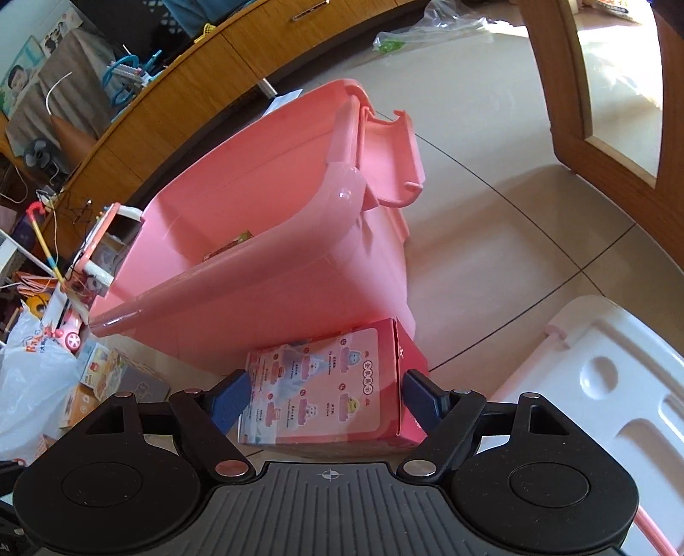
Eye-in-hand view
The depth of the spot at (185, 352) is 26.2 cm.
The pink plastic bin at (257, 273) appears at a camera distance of 13.1 cm.
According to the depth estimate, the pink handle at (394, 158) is 17.1 cm from the camera.
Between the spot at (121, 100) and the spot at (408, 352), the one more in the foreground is the spot at (408, 352).
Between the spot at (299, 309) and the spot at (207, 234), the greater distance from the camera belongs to the spot at (207, 234).
